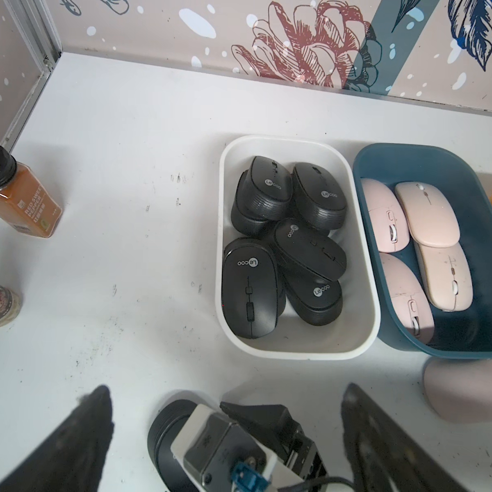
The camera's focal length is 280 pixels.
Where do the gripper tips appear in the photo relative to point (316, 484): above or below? Above.
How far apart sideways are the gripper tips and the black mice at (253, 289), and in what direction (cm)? Right by 2.8 cm.
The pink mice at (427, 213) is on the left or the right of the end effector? Right.
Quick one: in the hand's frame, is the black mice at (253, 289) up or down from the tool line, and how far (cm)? Down by 7.5 cm.
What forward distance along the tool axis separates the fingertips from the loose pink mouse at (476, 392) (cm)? 12.0 cm.
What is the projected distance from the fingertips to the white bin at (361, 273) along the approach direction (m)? 0.185 m.
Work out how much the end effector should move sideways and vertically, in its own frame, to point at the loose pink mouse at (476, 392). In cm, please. Right by 25.2 cm, down by 16.4 cm.
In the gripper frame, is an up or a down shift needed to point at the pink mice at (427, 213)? Down.
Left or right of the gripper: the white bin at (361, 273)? Right.
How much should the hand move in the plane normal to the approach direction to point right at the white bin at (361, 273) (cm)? Right by 14.5 cm, down by 7.3 cm.
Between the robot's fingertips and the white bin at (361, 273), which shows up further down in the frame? The robot's fingertips.
